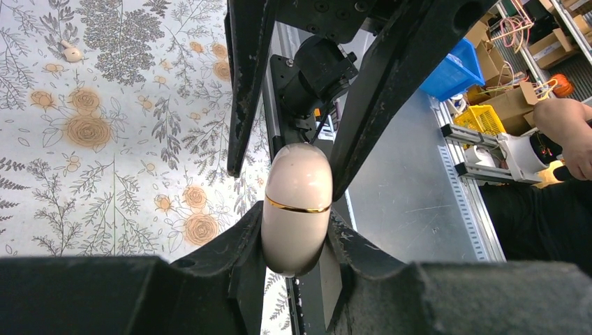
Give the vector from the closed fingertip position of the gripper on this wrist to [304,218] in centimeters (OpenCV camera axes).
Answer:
(0.4, -0.4, -5.8)

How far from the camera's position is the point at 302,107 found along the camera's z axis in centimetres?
49.3

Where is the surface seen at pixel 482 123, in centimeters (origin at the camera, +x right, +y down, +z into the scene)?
(169.8, -43.6, 272.7)

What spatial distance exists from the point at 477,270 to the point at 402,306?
0.035ft

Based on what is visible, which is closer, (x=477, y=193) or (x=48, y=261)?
(x=48, y=261)

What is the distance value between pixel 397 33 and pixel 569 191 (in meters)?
1.141

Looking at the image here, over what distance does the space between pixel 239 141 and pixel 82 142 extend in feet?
1.037

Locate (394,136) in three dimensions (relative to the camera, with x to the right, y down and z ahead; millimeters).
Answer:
(213, -76, 662)

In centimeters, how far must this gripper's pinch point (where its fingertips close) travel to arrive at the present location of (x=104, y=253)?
26.0

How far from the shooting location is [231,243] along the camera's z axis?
3.54 inches

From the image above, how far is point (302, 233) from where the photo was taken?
92mm

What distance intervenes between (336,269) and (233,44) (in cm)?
7.5

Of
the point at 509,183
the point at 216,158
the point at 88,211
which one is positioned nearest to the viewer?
the point at 88,211

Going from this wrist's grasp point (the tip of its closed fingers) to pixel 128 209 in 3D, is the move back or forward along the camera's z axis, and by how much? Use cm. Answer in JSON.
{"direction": "forward", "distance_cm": 18.4}

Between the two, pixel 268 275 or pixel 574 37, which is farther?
pixel 574 37

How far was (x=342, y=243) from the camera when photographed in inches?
3.58

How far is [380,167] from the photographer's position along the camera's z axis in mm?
594

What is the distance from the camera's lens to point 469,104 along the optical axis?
117.71 inches

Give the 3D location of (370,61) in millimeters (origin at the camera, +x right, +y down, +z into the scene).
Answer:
(29, -43, 117)

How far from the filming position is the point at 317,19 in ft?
0.453

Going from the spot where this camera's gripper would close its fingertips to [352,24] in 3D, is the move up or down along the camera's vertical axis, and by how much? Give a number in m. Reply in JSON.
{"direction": "up", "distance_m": 0.086}

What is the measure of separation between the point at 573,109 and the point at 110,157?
3.237 ft

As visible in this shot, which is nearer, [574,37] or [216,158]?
[216,158]

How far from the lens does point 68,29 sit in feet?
1.235

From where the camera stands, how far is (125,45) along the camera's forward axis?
1.339 ft

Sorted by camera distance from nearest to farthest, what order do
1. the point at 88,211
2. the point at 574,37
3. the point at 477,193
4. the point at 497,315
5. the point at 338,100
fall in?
1. the point at 497,315
2. the point at 88,211
3. the point at 338,100
4. the point at 477,193
5. the point at 574,37

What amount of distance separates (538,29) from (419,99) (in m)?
3.708
